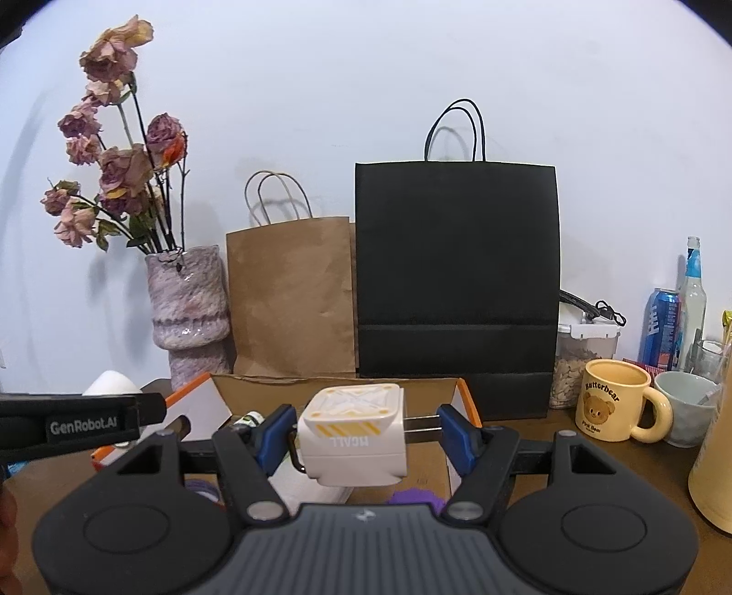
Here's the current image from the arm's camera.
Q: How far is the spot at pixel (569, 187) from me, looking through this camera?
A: Approx. 0.436 m.
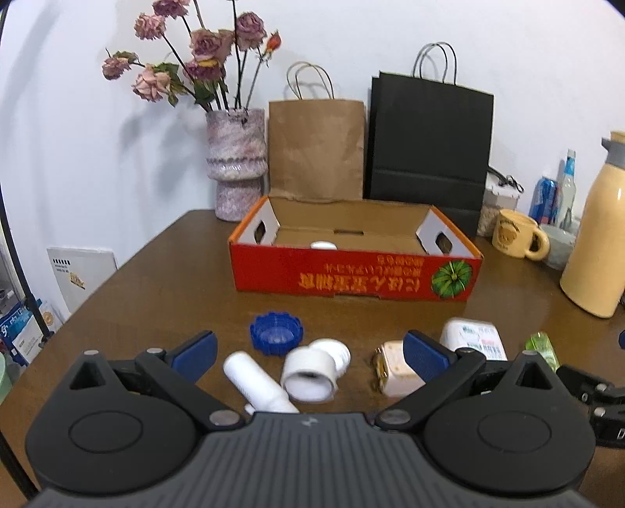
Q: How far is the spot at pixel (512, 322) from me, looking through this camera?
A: Approx. 0.325 m.
